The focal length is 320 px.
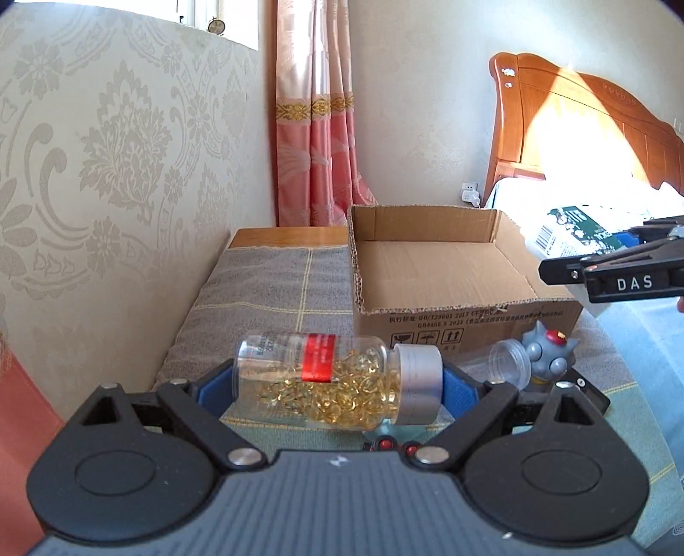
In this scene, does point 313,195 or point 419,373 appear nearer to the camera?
point 419,373

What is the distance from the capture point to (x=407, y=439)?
0.227 m

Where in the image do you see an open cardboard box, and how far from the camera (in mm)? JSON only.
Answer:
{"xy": [453, 274], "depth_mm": 421}

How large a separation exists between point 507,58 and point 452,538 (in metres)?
1.673

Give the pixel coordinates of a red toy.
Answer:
(391, 445)

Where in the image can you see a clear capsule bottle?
(325, 381)

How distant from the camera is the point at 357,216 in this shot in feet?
1.555

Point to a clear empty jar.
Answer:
(509,364)

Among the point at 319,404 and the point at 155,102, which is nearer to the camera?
the point at 319,404

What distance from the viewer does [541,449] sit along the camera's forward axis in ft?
0.176

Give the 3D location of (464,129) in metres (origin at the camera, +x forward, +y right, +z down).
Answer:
(1.339, 0.619, -0.774)

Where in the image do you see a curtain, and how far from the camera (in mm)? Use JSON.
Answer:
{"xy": [316, 116], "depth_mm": 814}

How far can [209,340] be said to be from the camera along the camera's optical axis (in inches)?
13.02

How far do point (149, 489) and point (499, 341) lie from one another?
30.2 cm

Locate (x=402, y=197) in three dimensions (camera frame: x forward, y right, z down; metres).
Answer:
(1.544, 0.326, -0.453)

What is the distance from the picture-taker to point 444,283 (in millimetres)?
403

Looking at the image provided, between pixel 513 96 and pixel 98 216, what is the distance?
1.561m

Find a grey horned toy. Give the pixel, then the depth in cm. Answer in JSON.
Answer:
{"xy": [549, 357], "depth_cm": 23.9}

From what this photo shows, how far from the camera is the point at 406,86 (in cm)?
122.6

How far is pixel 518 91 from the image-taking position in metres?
1.084

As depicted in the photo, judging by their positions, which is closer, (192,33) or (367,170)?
(192,33)

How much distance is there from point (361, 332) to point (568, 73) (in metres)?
1.767

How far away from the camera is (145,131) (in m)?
0.255
